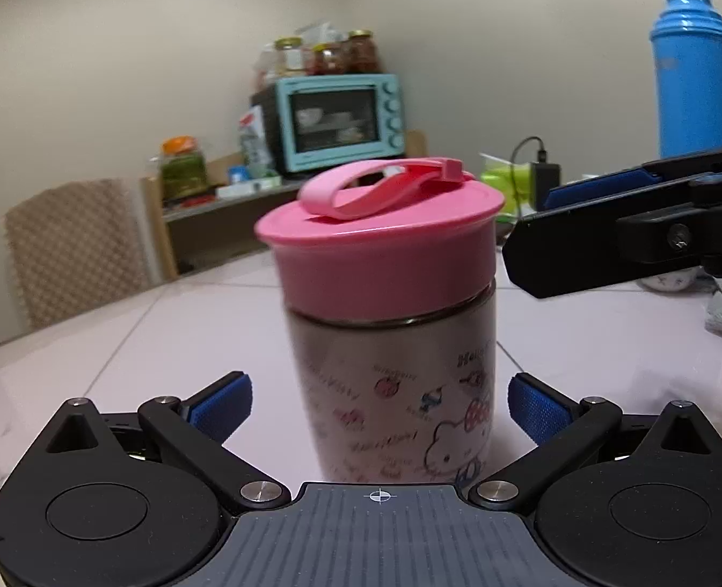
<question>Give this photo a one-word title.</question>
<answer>Tabletop</answer>
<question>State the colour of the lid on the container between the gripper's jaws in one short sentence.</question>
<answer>The lid is pink.</answer>
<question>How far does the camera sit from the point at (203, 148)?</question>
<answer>1214 millimetres</answer>
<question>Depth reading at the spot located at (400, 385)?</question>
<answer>137 millimetres</answer>
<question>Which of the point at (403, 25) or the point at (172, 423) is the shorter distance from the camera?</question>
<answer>the point at (172, 423)</answer>
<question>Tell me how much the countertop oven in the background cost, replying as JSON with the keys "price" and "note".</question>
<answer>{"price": null, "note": "The price can't be told from the photo."}</answer>
